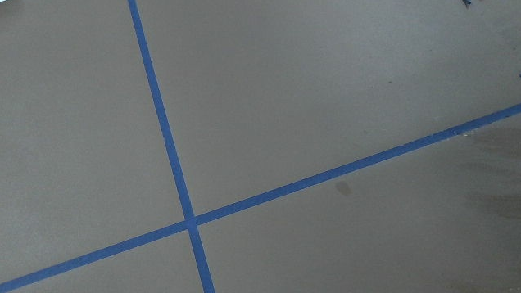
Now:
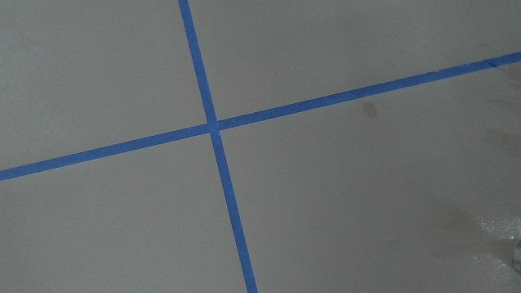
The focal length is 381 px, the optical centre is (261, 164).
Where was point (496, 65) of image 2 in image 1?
[459, 133]
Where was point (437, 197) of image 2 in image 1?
[432, 270]
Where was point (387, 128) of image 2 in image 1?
[364, 204]
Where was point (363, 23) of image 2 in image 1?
[324, 113]
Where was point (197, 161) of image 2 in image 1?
[176, 259]
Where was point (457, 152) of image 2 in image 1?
[441, 220]
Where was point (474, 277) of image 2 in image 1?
out of view
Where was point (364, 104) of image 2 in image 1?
[336, 184]
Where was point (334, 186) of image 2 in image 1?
[319, 269]
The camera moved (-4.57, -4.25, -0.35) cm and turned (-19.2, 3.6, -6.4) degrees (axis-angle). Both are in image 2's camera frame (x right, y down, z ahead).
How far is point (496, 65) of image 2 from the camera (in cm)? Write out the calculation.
Same point in image 1: (459, 133)
Lens distortion: small
Without the rotation = (459, 133) rotated by (19.2, -3.6, 6.4) degrees = (453, 22)
Parallax in x = 453 - 496 = -43 px
Pixels from centre = 453 - 261 = 192 px
Depth = (focal length * move right - pixels from centre * move ahead) / parallax = (381 * (-4.57) - 192 * (-0.35)) / (-43) = (-1741.17 - (-67.2)) / (-43) = -1673.97 / (-43) = 38.9 cm
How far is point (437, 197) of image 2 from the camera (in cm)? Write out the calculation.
Same point in image 1: (432, 270)
Lens distortion: small
Without the rotation = (432, 270) rotated by (19.2, -3.6, 6.4) degrees = (393, 155)
Parallax in x = 393 - 437 = -44 px
Pixels from centre = 393 - 261 = 132 px
Depth = (focal length * move right - pixels from centre * move ahead) / parallax = (381 * (-4.57) - 132 * (-0.35)) / (-44) = (-1741.17 - (-46.2)) / (-44) = -1694.97 / (-44) = 38.5 cm
